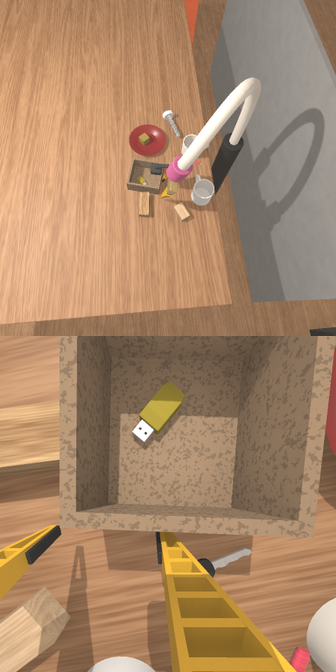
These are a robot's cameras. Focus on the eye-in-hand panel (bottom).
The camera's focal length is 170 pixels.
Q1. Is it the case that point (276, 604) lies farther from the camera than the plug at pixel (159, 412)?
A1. yes

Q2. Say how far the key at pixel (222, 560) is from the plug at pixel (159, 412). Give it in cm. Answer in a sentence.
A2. A straight line from the key at pixel (222, 560) to the plug at pixel (159, 412) would be 12.7 centimeters long.

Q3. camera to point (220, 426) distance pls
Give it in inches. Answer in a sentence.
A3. The estimated depth of point (220, 426) from the camera is 5.3 inches.

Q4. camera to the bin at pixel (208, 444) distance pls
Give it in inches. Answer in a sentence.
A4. The distance between the lens and the bin at pixel (208, 444) is 5.3 inches.

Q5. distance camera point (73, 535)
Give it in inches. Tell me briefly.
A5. The z-distance from the camera to point (73, 535) is 5.1 inches.

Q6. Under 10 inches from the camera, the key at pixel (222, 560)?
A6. yes

